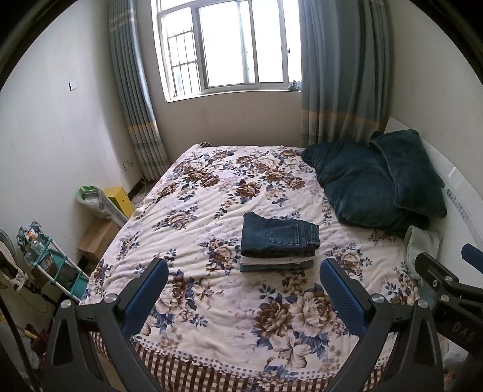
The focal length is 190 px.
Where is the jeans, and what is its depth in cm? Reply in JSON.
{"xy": [264, 237], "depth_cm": 72.2}
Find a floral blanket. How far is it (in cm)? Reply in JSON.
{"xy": [220, 328], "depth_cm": 55.5}
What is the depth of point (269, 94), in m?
1.46
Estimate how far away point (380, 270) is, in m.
0.65
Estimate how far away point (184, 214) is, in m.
1.02
